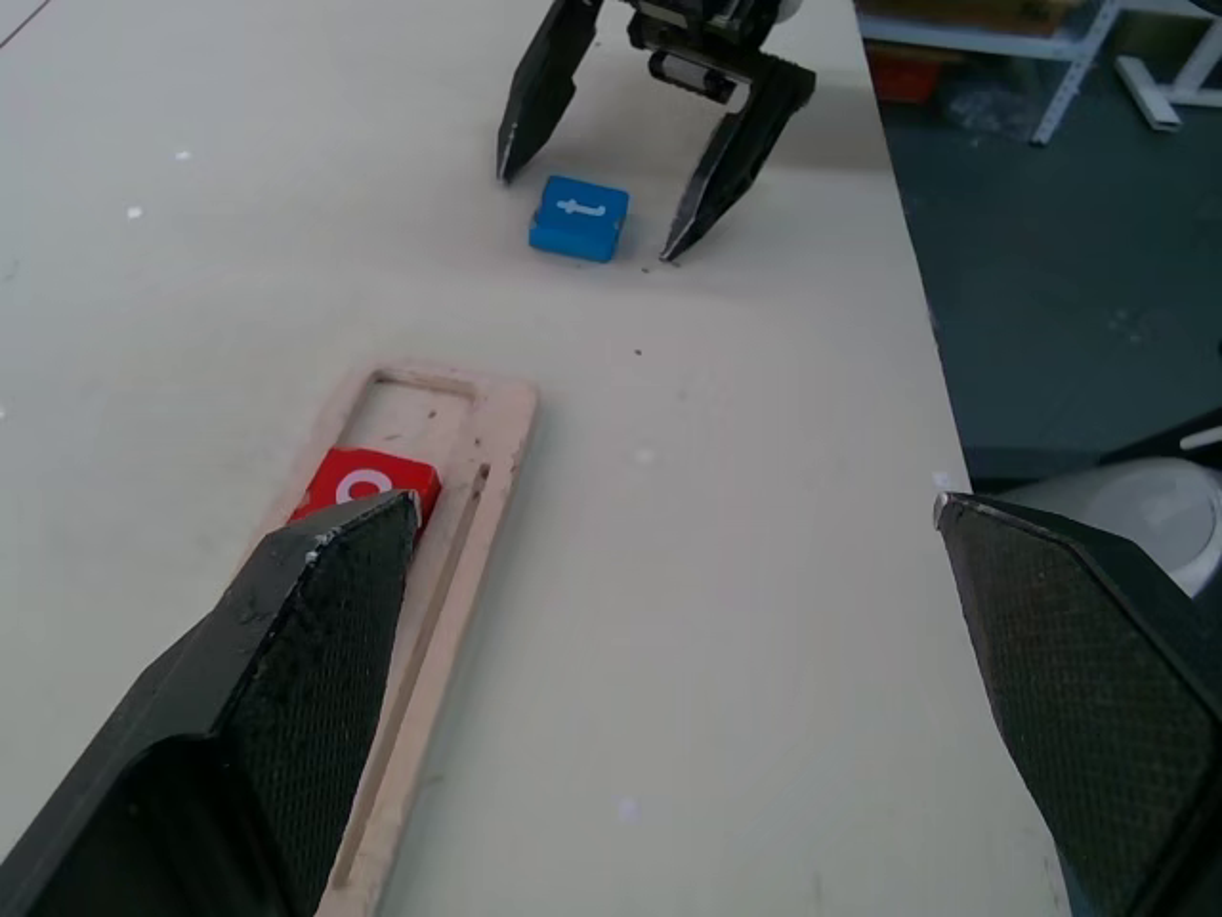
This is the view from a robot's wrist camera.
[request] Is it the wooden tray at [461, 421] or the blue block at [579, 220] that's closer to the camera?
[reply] the wooden tray
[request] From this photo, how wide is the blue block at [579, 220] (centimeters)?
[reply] approx. 3.0cm
